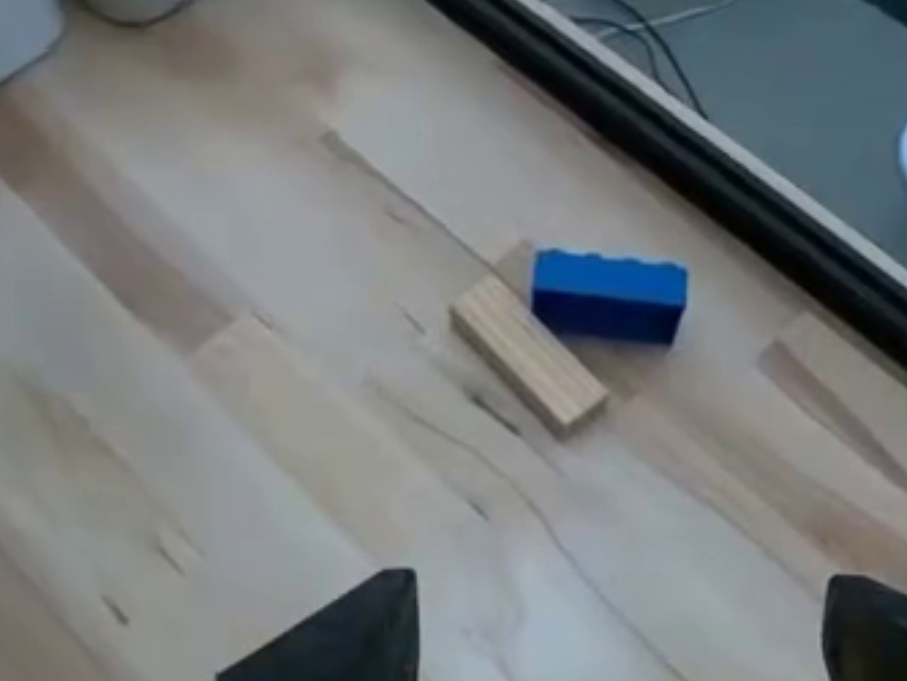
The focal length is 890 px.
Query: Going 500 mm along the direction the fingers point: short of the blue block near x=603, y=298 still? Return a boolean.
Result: false
